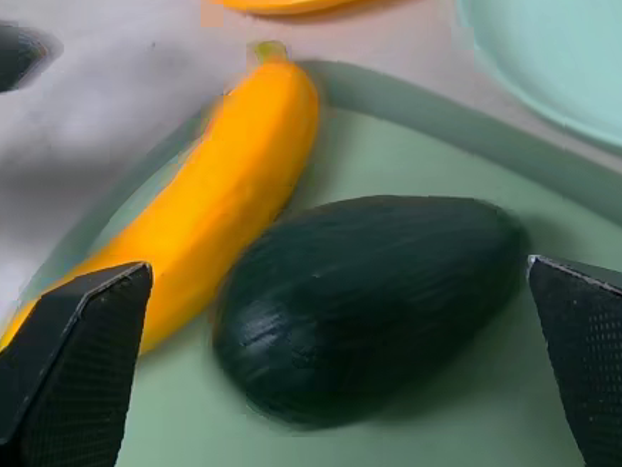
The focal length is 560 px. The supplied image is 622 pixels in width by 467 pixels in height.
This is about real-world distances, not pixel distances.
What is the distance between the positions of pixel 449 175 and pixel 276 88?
6.9 centimetres

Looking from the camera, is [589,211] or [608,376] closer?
[608,376]

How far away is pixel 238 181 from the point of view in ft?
0.62

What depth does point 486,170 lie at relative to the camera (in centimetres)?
19.1

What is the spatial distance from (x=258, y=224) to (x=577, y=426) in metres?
0.12

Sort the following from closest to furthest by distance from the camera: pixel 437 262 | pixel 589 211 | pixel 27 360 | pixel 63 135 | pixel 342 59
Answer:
1. pixel 27 360
2. pixel 437 262
3. pixel 589 211
4. pixel 342 59
5. pixel 63 135

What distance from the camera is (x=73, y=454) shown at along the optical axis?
0.218 feet

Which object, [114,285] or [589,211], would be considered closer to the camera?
[114,285]

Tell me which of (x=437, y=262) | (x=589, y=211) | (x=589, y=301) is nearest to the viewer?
(x=589, y=301)

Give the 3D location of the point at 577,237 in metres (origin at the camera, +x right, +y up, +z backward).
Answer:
(0.079, -0.001, -0.169)

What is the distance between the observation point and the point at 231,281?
15.0 cm

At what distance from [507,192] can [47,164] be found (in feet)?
0.78

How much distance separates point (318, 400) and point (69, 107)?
260 millimetres

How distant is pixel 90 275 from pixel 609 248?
143 millimetres

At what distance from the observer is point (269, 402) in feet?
0.44

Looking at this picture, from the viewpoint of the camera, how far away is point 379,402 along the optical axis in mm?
138

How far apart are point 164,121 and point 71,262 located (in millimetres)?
81

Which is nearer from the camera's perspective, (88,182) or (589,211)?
(589,211)

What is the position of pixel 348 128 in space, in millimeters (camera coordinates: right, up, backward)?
(14, 42, -224)

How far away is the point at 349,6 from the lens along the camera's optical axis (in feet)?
0.86

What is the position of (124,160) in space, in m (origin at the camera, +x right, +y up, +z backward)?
(-0.092, 0.036, -0.271)

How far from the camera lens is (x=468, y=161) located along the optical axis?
196 millimetres

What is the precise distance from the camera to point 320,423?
13.6 centimetres
